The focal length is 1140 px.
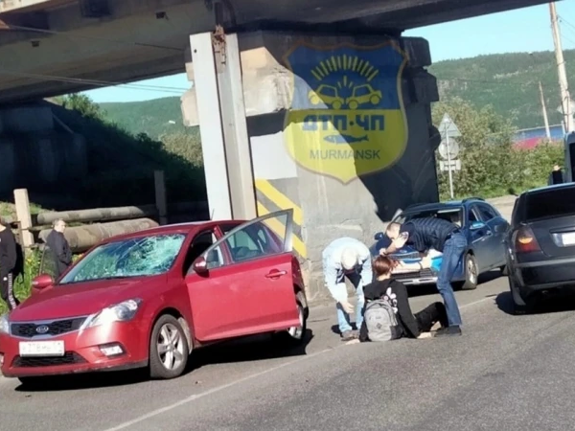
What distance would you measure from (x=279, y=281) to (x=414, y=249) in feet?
21.0

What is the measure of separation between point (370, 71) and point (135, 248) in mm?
10851

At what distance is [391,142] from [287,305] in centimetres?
1141

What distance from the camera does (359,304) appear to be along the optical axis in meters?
12.9

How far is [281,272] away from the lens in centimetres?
1164

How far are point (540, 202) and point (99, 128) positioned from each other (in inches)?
1217

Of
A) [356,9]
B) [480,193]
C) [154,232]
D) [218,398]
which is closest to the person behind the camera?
[218,398]

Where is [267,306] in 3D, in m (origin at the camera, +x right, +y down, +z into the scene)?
(-0.20, 0.92, 11.58)

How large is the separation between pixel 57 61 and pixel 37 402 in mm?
15234

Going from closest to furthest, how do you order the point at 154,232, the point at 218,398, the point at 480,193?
the point at 218,398, the point at 154,232, the point at 480,193

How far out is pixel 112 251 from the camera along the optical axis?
12.2m

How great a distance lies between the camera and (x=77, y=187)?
36.5 meters

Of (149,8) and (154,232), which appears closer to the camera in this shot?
(154,232)

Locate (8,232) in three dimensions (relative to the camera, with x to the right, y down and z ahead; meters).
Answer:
(-3.87, 0.23, 15.76)

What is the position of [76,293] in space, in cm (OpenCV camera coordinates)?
(-205, 76, 1103)

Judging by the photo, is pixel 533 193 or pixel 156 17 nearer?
pixel 533 193

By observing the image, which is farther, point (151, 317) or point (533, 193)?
point (533, 193)

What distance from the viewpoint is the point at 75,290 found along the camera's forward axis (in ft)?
36.8

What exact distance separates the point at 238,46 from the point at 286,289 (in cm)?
855

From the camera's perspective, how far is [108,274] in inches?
462

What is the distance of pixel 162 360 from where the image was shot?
10.9 meters

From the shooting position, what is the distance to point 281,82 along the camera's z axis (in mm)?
19332

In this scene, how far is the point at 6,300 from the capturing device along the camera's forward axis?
52.3ft
